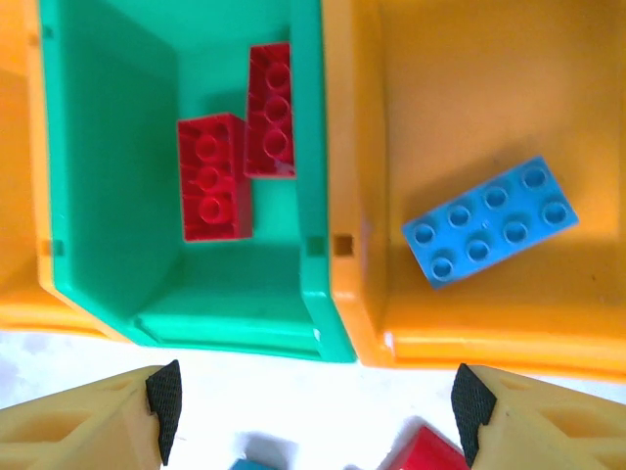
### how do i move the hand so it points straight at the blue brick seen at (492, 221), left/right and up/down
right: 74 mm, up: 10 mm

### I'm trying to aim at the green bin seen at (108, 117) — tell me the sideways and up/down shift.
left: 95 mm, up: 46 mm

### Tell me the distance from the camera to the green bin seen at (108, 117).
about 177 mm

### how far till the fingertips are even with the blue brick seen at (492, 221)
about 78 mm

